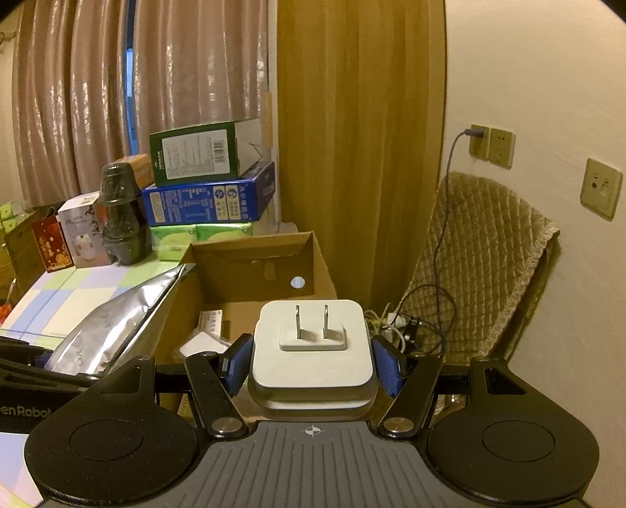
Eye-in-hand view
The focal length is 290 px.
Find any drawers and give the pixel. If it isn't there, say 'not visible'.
not visible

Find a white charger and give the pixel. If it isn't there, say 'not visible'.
[313, 352]

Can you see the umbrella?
No.

